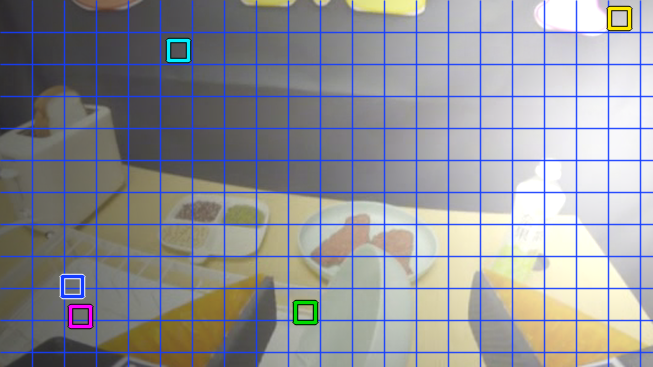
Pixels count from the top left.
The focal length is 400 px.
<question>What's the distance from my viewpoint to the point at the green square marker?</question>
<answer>Approximately 443 millimetres</answer>
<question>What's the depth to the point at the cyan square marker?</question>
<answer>Approximately 728 millimetres</answer>
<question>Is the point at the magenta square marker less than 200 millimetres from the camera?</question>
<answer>Nope</answer>
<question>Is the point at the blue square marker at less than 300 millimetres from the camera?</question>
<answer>Nope</answer>
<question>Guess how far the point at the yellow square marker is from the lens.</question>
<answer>Approximately 573 millimetres</answer>
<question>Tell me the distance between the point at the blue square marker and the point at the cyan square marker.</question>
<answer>Approximately 562 millimetres</answer>
